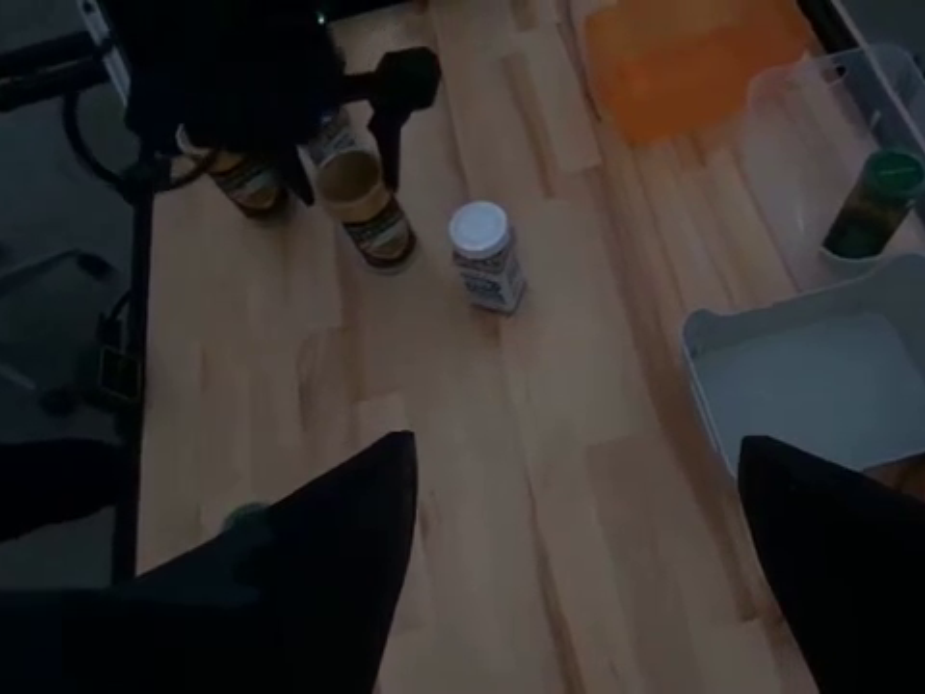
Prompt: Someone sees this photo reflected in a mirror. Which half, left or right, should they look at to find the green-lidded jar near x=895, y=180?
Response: left

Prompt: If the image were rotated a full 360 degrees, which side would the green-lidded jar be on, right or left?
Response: right

